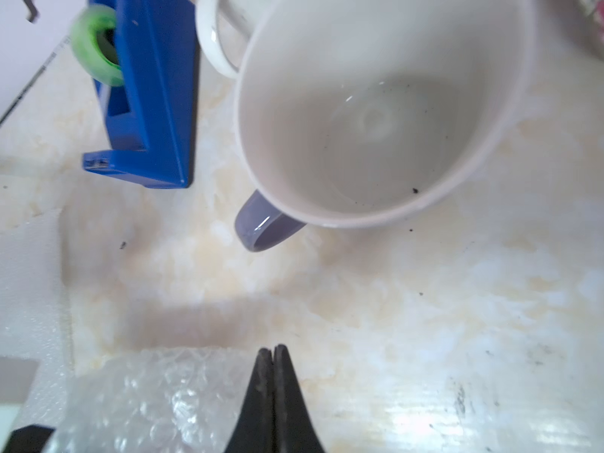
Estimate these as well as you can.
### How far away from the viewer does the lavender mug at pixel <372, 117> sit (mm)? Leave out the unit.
165

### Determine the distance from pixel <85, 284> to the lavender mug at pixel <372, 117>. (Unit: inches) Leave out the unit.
14.6

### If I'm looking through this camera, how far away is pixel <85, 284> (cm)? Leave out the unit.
29.7

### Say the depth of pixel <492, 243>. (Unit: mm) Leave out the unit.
144

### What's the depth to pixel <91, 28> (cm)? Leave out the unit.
16.5

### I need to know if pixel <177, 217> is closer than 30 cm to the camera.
yes

